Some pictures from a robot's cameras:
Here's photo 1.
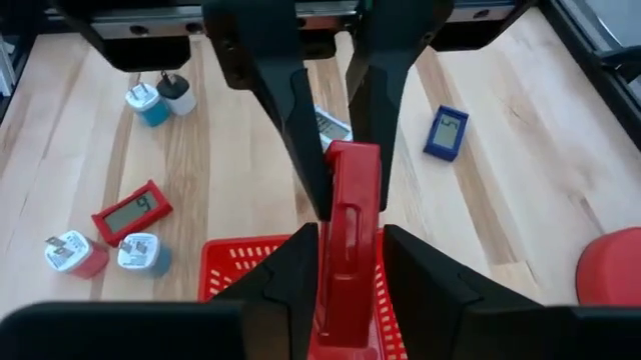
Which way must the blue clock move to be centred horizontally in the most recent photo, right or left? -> left
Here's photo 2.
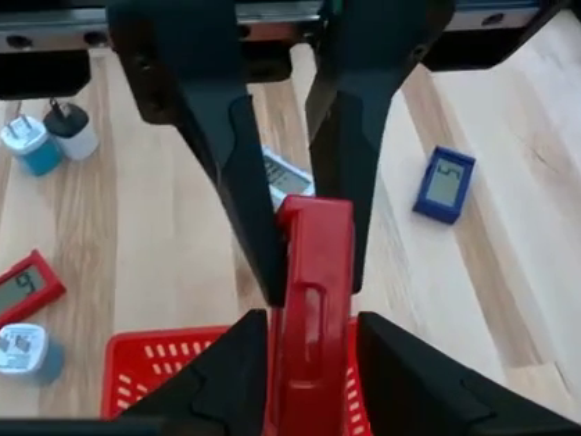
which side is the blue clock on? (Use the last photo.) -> right
